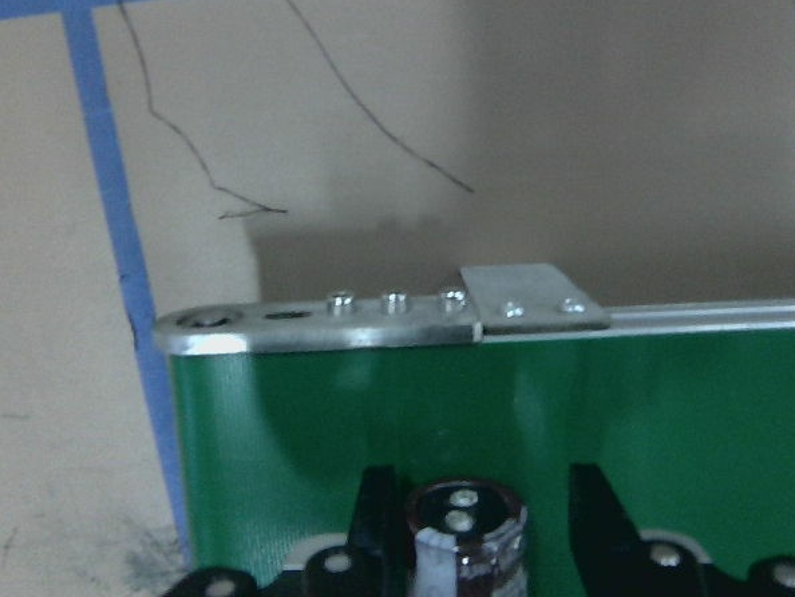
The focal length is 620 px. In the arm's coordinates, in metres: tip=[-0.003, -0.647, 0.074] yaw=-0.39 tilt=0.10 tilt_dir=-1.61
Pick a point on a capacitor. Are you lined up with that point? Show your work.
Capacitor: pixel (465, 522)
Spot straight below the gripper: (479, 500)
Error right in the image ≈ -0.005 m
Error up in the image ≈ 0.004 m
Image right, in the arm's axes = (cos(yaw), sin(yaw)) = (cos(-0.39), sin(-0.39)) = (0.925, -0.380)
Image up, in the arm's axes = (-sin(yaw), cos(yaw)) = (0.380, 0.925)
Move = error right × image right + error up × image up = -0.005 × (0.925, -0.380) + 0.004 × (0.380, 0.925) = (-0.003, 0.006) m
New position = tip + move = (-0.003, -0.647) + (-0.003, 0.006) = (-0.006, -0.641) m
Length of the move = √((-0.003)² + 0.006²) = 0.007 m
Lined up (within 0.02 m)? 0.007 < 0.02, so yes
